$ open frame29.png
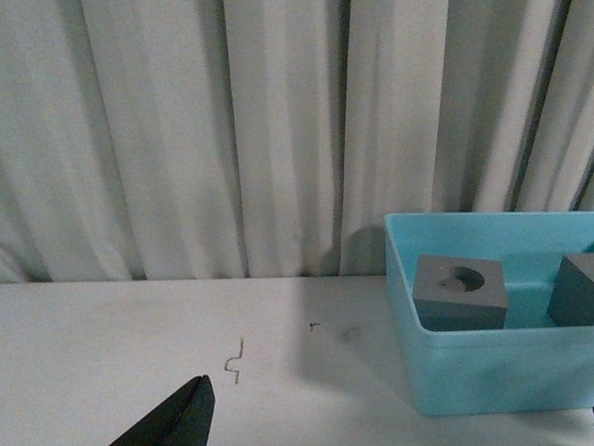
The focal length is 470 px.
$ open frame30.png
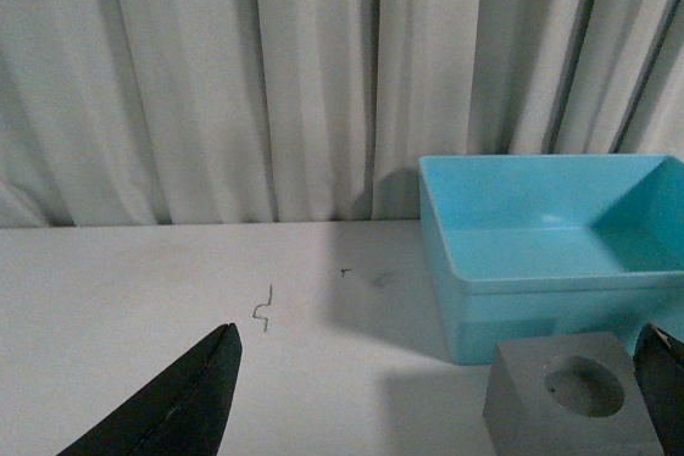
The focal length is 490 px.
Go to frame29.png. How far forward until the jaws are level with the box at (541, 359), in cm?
Approx. 22cm.
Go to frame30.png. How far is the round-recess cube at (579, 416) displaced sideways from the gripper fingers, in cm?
Right 11cm.
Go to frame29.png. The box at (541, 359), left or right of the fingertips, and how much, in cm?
Right 15cm.
